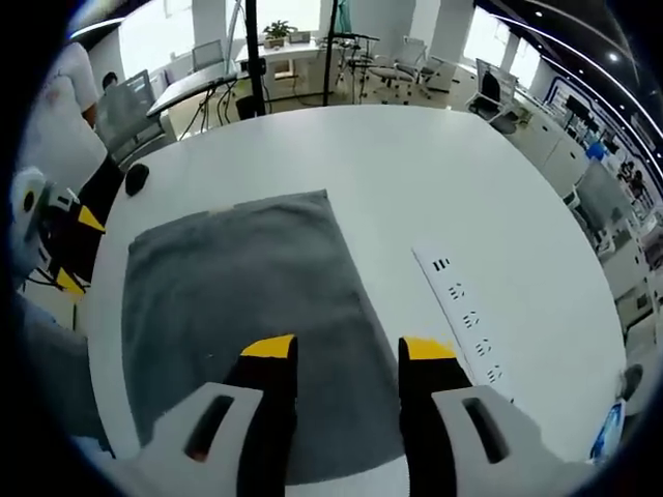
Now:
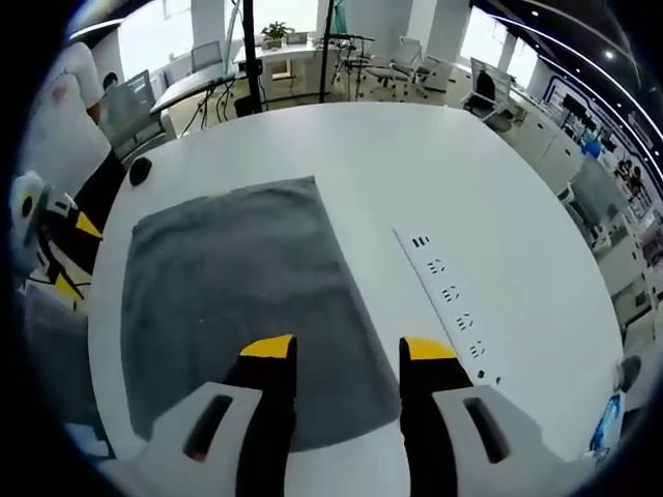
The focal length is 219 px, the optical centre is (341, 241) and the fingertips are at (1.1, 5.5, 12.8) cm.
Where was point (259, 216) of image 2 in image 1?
[266, 236]
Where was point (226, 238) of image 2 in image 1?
[231, 259]
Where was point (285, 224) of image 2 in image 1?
[294, 245]
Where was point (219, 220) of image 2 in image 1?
[222, 238]
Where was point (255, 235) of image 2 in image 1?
[262, 257]
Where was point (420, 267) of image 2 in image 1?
[440, 292]
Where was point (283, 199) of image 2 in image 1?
[292, 217]
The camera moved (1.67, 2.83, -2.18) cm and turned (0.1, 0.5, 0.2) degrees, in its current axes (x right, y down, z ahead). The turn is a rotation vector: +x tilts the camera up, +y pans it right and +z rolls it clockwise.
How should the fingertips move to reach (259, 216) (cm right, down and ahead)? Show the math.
In image 1: (266, 236)
Lens distortion: small
With the camera's turn undone = (266, 236) rotated by (-0.1, -0.5, -0.2) degrees = (264, 237)
Disparity in y = 237 - 216 = 21 px
Pixels from centre = 237 - 241 = -4 px
Depth = (focal length * move down - pixels from centre * move ahead) / disparity = (219 * 2.83 - (-4) * (-2.18)) / 21 = (619.77 - 8.72) / 21 = 611.05 / 21 = 29.1 cm
Right of the camera ~ -11.5 cm
Down from the camera ~ -3.5 cm
From the fingertips = (right, down, depth) - fingertips = (-11.5, -3.5, 29.1) - (1.1, 5.5, 12.8) = (-12.6, -9.0, 16.3) cm
Is that point where the fingertips would close? no
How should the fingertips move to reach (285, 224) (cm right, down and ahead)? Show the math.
In image 1: (294, 245)
Lens distortion: small
With the camera's turn undone = (294, 245) rotated by (-0.1, -0.5, -0.2) degrees = (292, 246)
Disparity in y = 246 - 224 = 22 px
Pixels from centre = 246 - 241 = 5 px
Depth = (focal length * move down - pixels from centre * move ahead) / disparity = (219 * 2.83 - 5 * (-2.18)) / 22 = (619.77 - (-10.9)) / 22 = 630.67 / 22 = 28.7 cm
Right of the camera ~ -7.5 cm
Down from the camera ~ -2.4 cm
From the fingertips = (right, down, depth) - fingertips = (-7.5, -2.4, 28.7) - (1.1, 5.5, 12.8) = (-8.6, -7.9, 15.9) cm
Is that point where the fingertips would close? no
